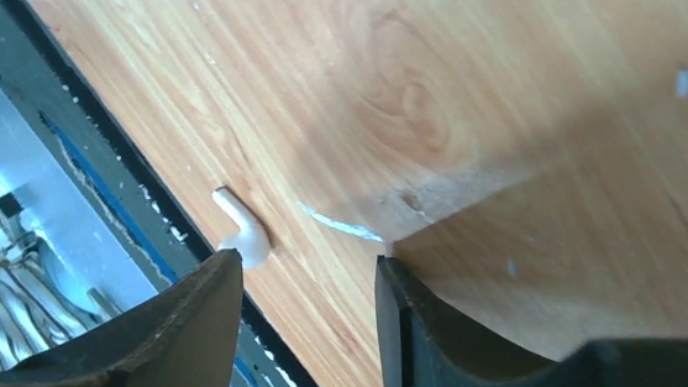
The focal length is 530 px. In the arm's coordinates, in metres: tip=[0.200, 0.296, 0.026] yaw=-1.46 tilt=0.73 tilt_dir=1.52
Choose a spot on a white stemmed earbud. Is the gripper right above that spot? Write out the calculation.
White stemmed earbud: pixel (247, 224)
Where the gripper would land: (344, 233)
Offset right in the image ≈ -0.046 m
Offset up in the image ≈ -0.027 m
Image right, in the arm's axes = (cos(yaw), sin(yaw)) = (cos(-1.46), sin(-1.46)) = (0.111, -0.994)
Image up, in the arm's axes = (-sin(yaw), cos(yaw)) = (0.994, 0.111)
Move = offset right * image right + offset up * image up = -0.046 * (0.111, -0.994) + (-0.027) * (0.994, 0.111) = (-0.032, 0.043) m
New position = tip + move = (0.200, 0.296) + (-0.032, 0.043) = (0.168, 0.339) m
Length of the move = sqrt((-0.032)^2 + 0.043^2) = 0.054 m
Lined up (within 0.02 m)? 0.054 >= 0.02, so no
